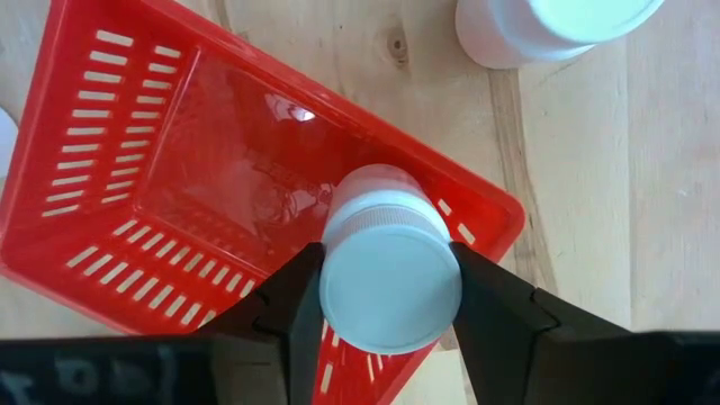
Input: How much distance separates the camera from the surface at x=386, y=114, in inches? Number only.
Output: 6.4
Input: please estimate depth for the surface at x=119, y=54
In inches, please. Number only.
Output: 5.0
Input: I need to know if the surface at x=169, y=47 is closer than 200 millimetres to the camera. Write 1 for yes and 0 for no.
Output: 1
